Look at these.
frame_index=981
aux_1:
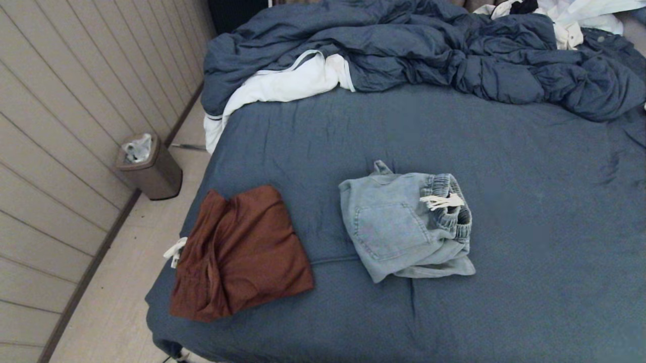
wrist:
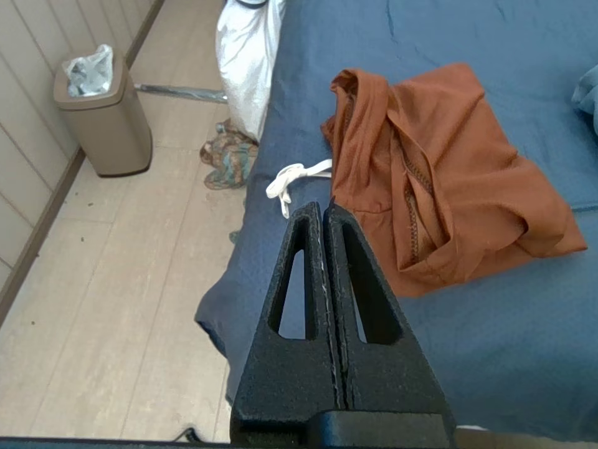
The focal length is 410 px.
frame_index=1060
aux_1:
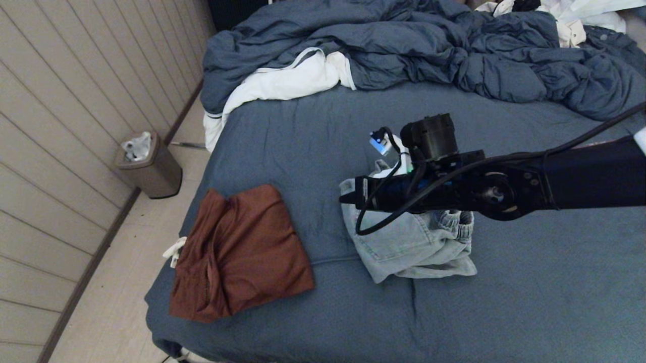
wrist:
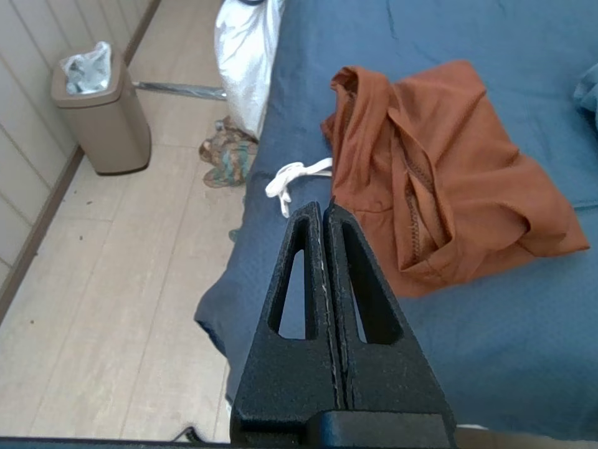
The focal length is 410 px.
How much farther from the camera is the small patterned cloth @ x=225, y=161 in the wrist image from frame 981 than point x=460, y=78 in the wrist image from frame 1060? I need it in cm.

75.8 cm

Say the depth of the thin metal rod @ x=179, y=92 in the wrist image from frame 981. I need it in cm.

Around 143.8 cm

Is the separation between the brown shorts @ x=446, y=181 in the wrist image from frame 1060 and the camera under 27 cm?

No

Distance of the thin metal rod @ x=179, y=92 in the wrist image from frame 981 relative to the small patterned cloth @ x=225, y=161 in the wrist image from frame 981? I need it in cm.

Around 39.1 cm

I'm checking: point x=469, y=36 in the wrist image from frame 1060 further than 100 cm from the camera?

No

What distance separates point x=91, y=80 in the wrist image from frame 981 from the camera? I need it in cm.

Around 106.9 cm

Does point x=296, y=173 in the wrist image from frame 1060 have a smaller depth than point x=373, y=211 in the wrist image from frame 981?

No

